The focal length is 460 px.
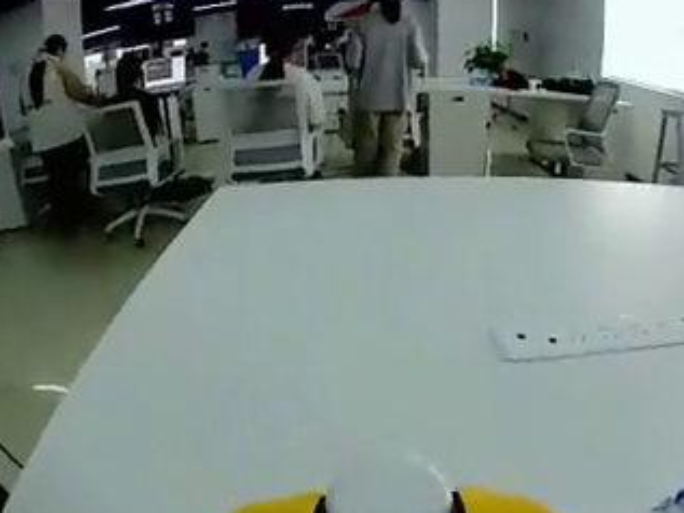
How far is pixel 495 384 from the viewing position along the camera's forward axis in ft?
1.246

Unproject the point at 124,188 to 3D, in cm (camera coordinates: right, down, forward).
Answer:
(-134.8, -43.5, 256.6)

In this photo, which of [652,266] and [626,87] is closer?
[652,266]

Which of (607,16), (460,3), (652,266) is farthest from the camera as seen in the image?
(460,3)

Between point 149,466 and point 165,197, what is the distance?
10.271 ft

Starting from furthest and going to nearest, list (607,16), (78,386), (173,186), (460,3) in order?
(460,3)
(607,16)
(173,186)
(78,386)

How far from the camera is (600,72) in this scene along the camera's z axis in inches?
152.28

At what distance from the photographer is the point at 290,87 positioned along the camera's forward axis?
84.94 inches

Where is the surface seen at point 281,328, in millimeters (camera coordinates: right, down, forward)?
(-66, 77, 483)

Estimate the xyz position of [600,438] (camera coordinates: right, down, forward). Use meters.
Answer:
(0.208, 0.146, 0.304)

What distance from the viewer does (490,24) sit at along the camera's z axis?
16.860 ft

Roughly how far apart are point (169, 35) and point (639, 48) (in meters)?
3.938

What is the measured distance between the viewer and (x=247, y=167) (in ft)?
7.982

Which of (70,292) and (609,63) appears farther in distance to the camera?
(609,63)

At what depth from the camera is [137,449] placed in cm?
33.3

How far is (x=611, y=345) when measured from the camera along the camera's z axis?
408 mm

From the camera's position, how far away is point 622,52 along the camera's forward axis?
345.3 centimetres

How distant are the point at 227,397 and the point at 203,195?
3.248 metres

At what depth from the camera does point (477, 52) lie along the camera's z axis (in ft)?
10.825

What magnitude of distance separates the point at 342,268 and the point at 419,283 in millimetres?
106

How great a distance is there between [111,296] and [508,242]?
6.879 feet

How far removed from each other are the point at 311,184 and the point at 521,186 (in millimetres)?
432

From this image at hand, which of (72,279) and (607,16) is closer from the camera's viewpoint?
(72,279)
